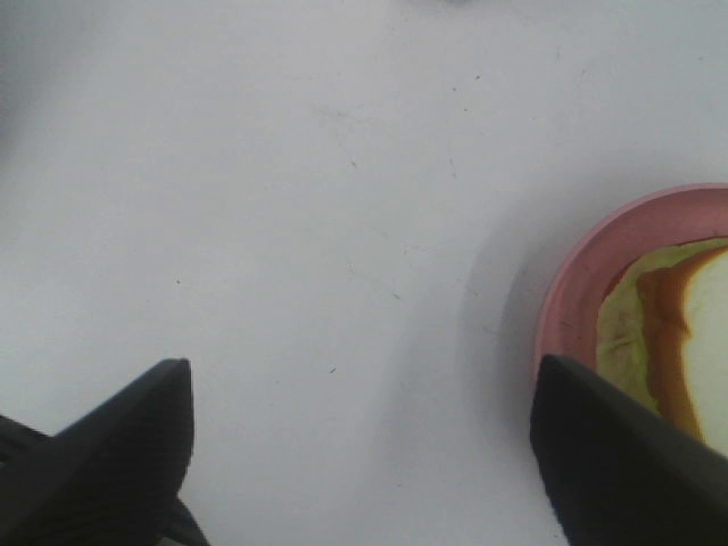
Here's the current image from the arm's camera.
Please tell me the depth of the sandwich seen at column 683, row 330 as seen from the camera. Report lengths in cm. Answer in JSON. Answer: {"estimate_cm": 27.2}
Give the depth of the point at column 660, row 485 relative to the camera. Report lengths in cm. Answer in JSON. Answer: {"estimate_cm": 7.6}
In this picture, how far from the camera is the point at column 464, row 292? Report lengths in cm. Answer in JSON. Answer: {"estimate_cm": 32.3}
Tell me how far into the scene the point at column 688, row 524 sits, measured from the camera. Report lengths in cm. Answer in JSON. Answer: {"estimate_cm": 7.0}
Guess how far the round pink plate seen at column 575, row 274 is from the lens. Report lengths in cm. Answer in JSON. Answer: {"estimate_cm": 31.1}
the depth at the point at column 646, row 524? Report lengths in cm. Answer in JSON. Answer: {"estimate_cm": 8.0}
